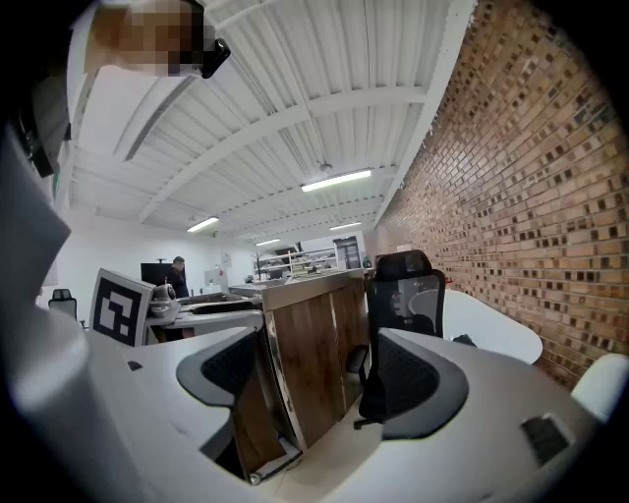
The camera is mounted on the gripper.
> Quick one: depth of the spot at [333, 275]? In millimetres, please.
752
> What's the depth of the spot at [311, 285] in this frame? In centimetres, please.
62.0
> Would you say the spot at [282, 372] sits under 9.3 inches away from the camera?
nope
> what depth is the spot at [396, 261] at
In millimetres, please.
916
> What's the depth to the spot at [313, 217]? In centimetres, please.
511.2
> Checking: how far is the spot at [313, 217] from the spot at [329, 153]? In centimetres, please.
297.7
